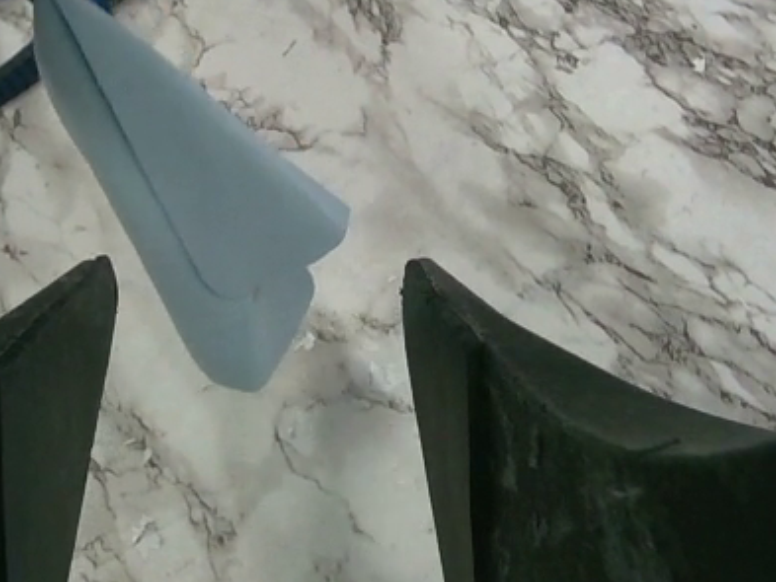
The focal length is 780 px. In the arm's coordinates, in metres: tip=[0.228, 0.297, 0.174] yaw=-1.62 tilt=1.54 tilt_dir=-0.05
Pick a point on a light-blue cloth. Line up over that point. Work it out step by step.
Light-blue cloth: at (228, 225)
Where the gripper would land: (350, 511)
Error right in the image: about -0.016 m
Error up in the image: about 0.040 m
Image right, in the arm's axes = (cos(yaw), sin(yaw)) = (cos(-1.62), sin(-1.62)) = (-0.049, -0.999)
Image up, in the arm's axes = (-sin(yaw), cos(yaw)) = (0.999, -0.049)
Move = error right * image right + error up * image up = -0.016 * (-0.049, -0.999) + 0.040 * (0.999, -0.049) = (0.041, 0.014) m
Goal = tip + move = (0.228, 0.297) + (0.041, 0.014) = (0.269, 0.311) m
Distance to move = sqrt(0.041^2 + 0.014^2) = 0.043 m
Lined up before moving (within 0.02 m)? 0.043 >= 0.02, so no
